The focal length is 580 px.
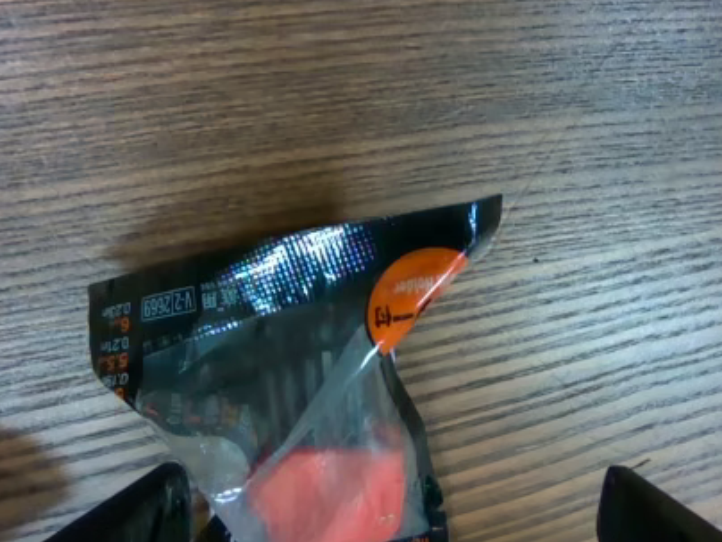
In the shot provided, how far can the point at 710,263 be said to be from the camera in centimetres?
14.4

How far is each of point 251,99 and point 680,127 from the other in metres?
0.094

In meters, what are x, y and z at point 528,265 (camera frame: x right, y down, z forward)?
(0.040, -0.001, 0.134)

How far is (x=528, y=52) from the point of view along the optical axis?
0.113 m

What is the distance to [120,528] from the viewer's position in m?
0.073

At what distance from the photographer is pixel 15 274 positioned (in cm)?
11.4

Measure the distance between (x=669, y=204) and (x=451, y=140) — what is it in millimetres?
58

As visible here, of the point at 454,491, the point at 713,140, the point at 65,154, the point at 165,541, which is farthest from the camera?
the point at 454,491

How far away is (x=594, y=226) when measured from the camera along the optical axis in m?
0.133

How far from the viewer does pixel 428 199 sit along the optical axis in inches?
4.84

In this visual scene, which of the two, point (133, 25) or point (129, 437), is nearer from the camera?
point (133, 25)

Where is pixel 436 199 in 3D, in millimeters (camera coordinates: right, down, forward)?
(16, -15, 123)

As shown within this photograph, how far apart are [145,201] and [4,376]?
0.160 ft

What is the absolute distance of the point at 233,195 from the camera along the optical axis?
0.115 meters

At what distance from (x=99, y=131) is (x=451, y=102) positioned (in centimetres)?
6.6

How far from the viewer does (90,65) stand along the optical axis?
10.1cm

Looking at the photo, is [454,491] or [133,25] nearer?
[133,25]

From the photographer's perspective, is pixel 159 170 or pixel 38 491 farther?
pixel 38 491

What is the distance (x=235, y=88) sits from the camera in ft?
0.351

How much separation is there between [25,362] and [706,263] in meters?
0.161

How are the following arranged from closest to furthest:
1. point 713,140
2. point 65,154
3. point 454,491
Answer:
point 65,154
point 713,140
point 454,491

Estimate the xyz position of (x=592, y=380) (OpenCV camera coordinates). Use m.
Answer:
(0.063, 0.030, 0.154)

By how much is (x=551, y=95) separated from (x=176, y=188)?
0.077 meters
